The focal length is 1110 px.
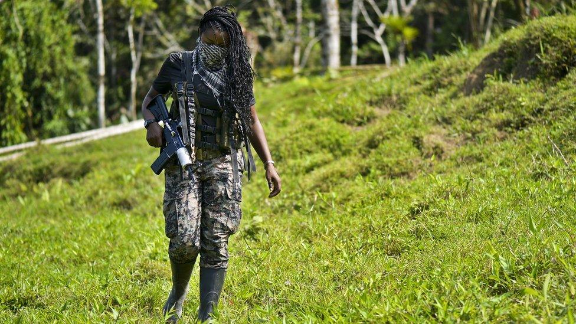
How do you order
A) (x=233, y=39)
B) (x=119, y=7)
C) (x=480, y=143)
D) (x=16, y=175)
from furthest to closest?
1. (x=119, y=7)
2. (x=16, y=175)
3. (x=480, y=143)
4. (x=233, y=39)

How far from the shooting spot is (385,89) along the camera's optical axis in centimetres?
1648

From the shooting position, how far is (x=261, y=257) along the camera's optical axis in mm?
9453

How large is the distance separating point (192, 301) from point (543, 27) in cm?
647

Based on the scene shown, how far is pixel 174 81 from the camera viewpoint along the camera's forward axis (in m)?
7.73

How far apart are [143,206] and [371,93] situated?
4176 mm

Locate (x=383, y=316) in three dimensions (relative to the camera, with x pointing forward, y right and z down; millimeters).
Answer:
(6492, 563, 908)

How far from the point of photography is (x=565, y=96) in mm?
11539

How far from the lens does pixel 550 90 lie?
39.4ft

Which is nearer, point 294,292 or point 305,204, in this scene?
point 294,292

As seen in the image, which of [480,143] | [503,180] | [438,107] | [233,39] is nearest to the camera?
[233,39]

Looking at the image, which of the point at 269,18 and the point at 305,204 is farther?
the point at 269,18

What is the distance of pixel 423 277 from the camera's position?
290 inches

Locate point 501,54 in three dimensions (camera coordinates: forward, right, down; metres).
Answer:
(14.28, 2.76, -1.39)

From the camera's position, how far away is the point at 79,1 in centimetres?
4378

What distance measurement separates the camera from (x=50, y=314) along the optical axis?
827 cm

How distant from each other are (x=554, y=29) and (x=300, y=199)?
3.55m

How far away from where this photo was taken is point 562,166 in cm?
952

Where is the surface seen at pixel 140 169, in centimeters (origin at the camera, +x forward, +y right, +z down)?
(1783, -238, 11)

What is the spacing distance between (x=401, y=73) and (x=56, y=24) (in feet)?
69.9

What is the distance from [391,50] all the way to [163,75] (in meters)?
51.3

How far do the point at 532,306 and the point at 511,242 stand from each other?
4.40 ft

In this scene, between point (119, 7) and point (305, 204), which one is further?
point (119, 7)
